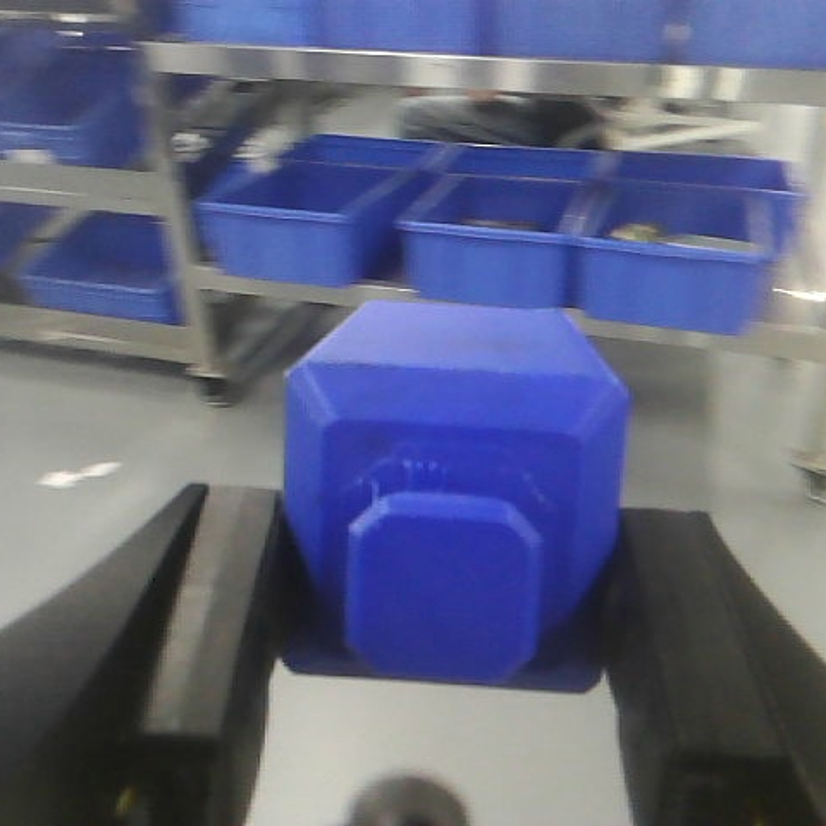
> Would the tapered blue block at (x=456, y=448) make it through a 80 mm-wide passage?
Yes
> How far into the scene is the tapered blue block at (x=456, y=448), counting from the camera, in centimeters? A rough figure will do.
Around 10 cm
